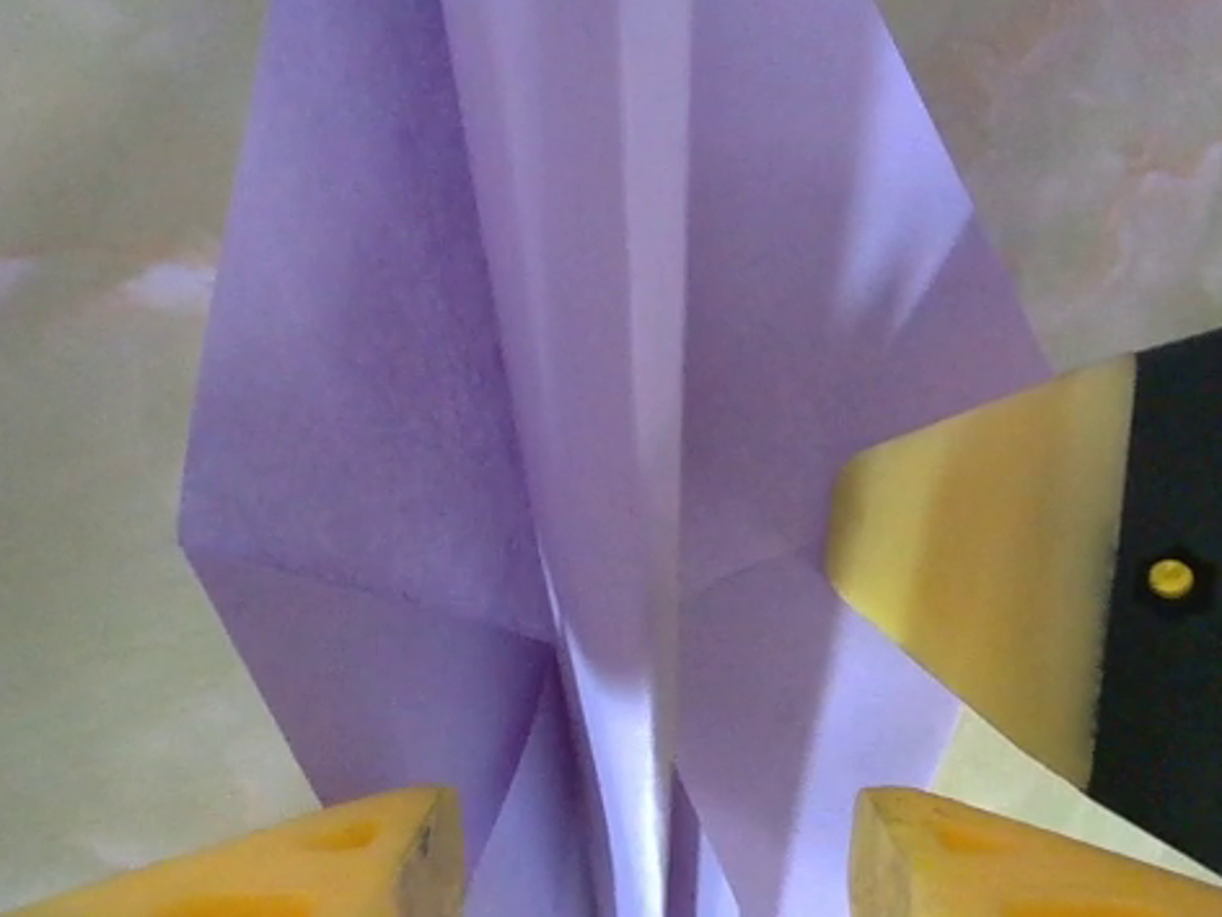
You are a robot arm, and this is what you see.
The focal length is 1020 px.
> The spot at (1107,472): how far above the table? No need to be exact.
approx. 2 inches
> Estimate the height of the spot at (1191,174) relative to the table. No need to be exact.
approx. 0 inches
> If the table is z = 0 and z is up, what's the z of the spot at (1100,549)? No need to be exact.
approx. 2 inches
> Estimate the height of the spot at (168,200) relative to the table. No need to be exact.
approx. 0 inches
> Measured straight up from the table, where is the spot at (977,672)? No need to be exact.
approx. 2 inches
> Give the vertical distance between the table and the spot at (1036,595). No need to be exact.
approx. 2 inches
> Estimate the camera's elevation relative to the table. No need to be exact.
approx. 5 inches
